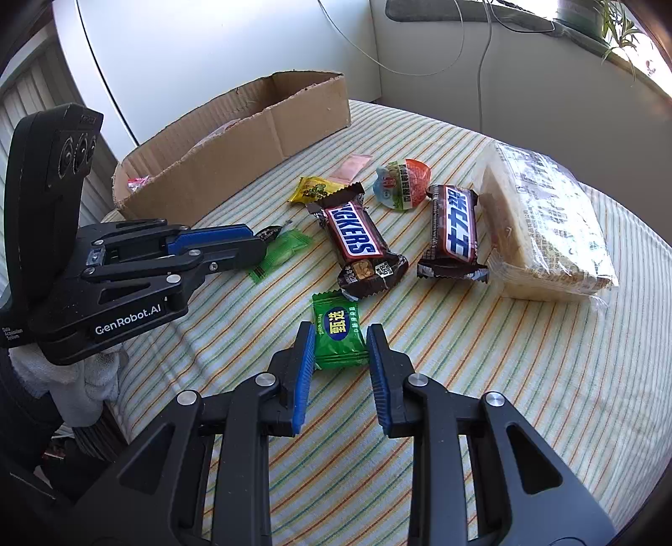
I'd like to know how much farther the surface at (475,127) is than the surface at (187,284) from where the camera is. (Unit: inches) approx. 15.4 inches
